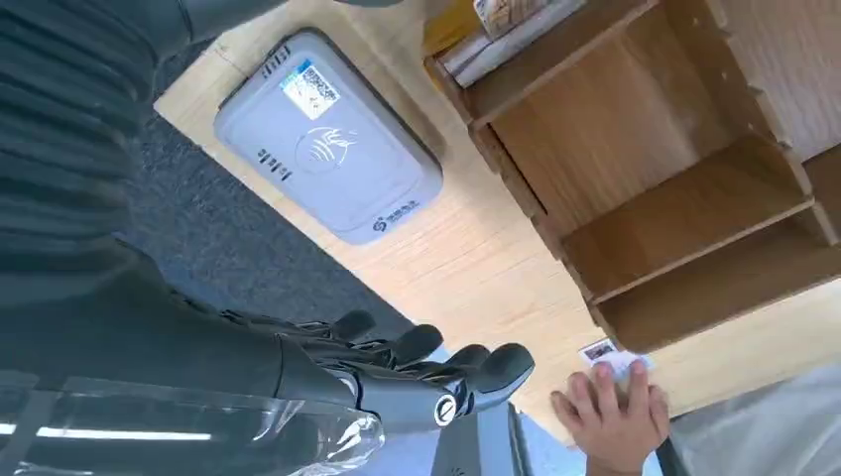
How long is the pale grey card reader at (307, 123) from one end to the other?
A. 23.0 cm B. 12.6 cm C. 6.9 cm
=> B
